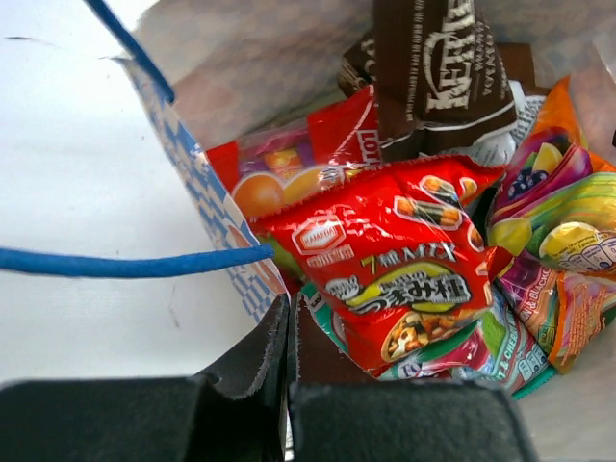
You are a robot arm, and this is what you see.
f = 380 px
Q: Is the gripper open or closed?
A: It looks closed.
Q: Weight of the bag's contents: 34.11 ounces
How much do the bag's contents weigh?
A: 34.11 ounces
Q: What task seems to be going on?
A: The gripper seems to be taking snack packets out of a bag or putting them in.
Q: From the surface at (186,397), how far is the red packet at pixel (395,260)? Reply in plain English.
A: Somewhere around 134 millimeters.
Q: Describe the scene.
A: A pale bag with blue cord handles lies open on a white surface, filled with colorful snack packets. A bright red packet sits near the middle, with brown, orange and multicolored ones around it. Dark gripper parts show at the bottom edge.
